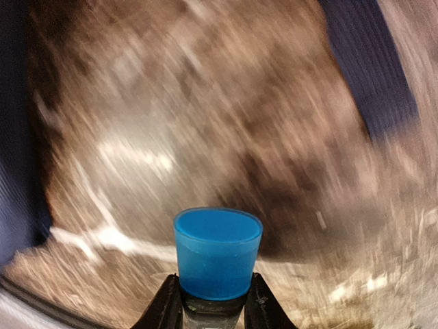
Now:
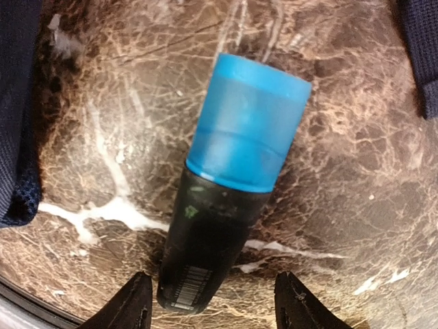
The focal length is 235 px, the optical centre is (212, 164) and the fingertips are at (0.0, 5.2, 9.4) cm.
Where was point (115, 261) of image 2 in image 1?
[116, 275]
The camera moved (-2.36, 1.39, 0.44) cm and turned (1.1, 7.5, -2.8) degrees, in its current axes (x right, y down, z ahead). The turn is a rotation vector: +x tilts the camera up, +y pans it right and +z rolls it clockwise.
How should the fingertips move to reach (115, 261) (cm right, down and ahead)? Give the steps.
In image 1: (116, 275)
Lens distortion: too large to triangulate
Estimated depth ≈ 9.7 cm
Right of the camera ≈ -4.6 cm
Down from the camera ≈ 4.5 cm
Offset = (right, down, depth) - fingertips = (-4.6, 4.5, 9.7) - (0.0, 5.2, 9.4) = (-4.6, -0.7, 0.3) cm
Between the fingers? maybe
